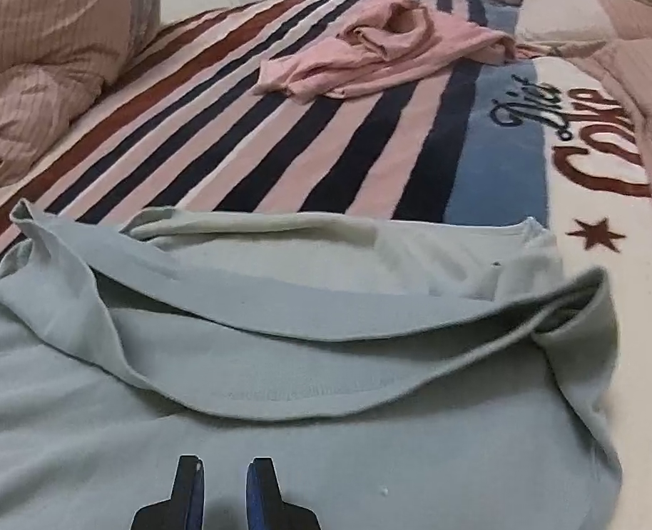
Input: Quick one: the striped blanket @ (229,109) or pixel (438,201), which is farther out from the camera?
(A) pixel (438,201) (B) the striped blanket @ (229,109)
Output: B
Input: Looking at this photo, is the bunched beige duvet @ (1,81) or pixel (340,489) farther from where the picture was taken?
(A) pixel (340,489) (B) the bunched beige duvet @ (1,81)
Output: B
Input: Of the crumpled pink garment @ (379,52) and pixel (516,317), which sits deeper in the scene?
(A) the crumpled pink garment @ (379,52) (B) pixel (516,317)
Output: A
